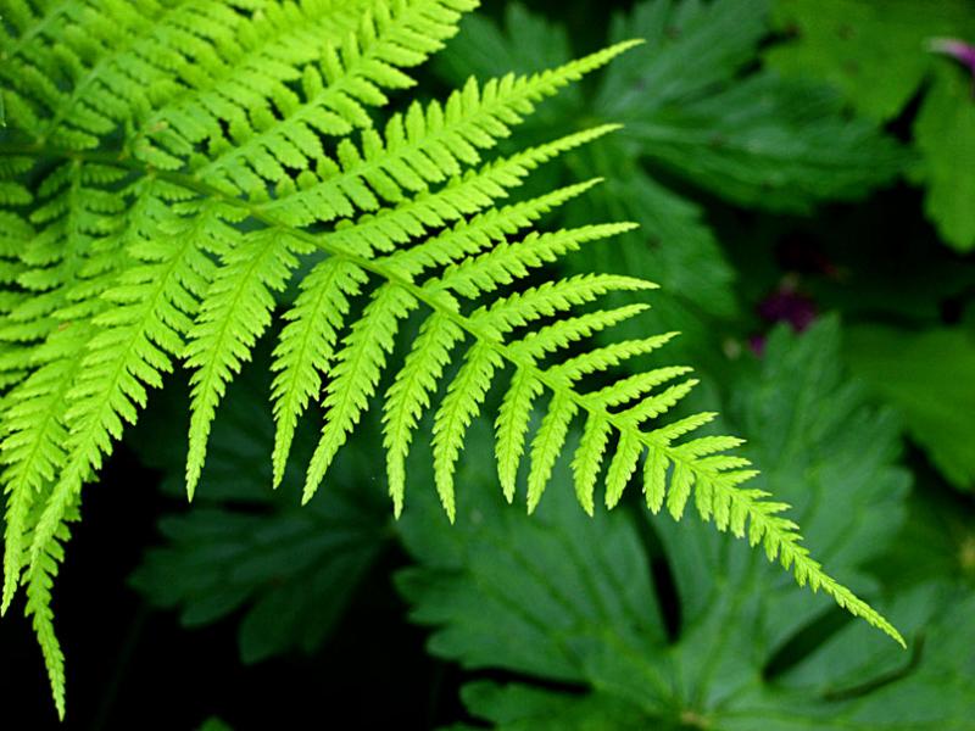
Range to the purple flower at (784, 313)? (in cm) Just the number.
61.1

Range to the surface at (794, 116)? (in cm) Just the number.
53.9

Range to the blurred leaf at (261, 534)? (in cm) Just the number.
51.1

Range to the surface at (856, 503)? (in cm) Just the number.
50.9

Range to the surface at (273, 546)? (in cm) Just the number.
51.4

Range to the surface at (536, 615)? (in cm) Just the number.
49.3

